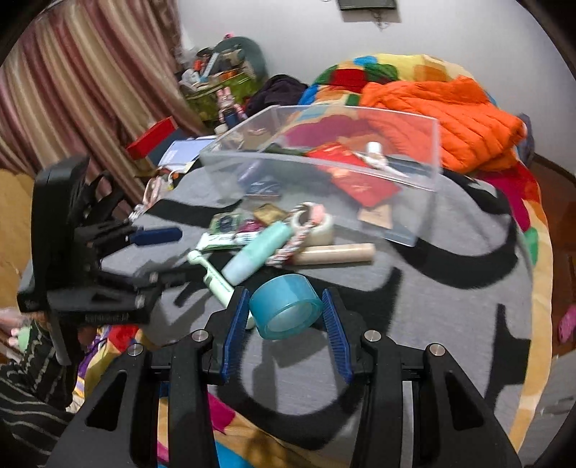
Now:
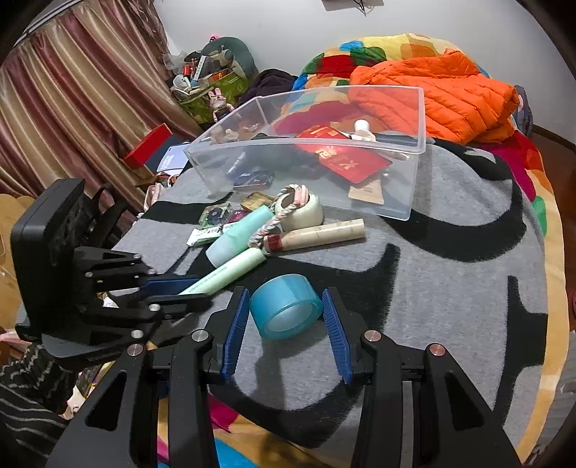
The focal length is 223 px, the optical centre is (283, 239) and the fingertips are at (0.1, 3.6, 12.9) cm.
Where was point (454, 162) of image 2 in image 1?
[459, 194]
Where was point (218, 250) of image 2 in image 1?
[237, 266]
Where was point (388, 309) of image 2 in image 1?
[389, 326]
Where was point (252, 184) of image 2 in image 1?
[264, 194]
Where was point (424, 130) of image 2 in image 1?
[439, 166]
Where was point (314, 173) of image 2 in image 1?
[326, 190]
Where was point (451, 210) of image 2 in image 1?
[452, 240]
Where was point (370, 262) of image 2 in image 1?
[376, 283]
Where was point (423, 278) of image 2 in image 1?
[422, 301]
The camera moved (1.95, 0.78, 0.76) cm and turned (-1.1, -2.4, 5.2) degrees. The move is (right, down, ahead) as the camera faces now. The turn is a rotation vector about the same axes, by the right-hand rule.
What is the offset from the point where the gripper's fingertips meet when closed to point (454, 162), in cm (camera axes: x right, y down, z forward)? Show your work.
Match in image 1: (459, 194)
Lens distortion: too large to triangulate
Depth by eye ~ 17.1 cm
Right of the camera ~ 17.8 cm
Down from the camera ~ -8.0 cm
Offset = (right, down, depth) - fingertips = (17.8, -8.0, 17.1) - (0.1, 3.6, 12.9) = (17.7, -11.6, 4.2) cm
If I closed now, would that point be between the fingertips? no
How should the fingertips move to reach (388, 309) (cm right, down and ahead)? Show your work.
Match in image 1: (389, 326)
Lens distortion: too large to triangulate
Depth by eye ~ 13.0 cm
Right of the camera ~ 7.0 cm
Down from the camera ~ 4.6 cm
Offset = (right, down, depth) - fingertips = (7.0, 4.6, 13.0) - (0.1, 3.6, 12.9) = (6.9, 1.0, 0.1) cm
If I closed now, would that point be between the fingertips? no
